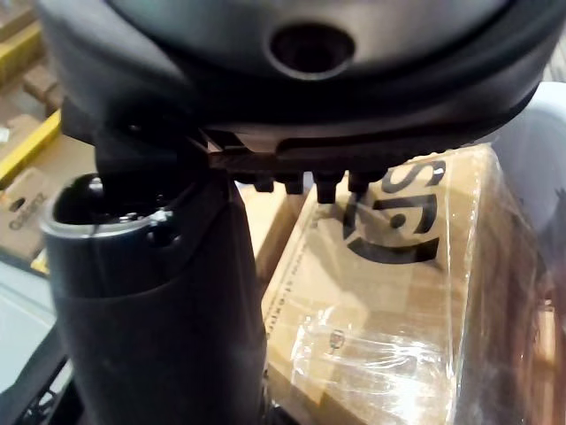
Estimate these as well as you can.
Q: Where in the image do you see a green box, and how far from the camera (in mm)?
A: not in view
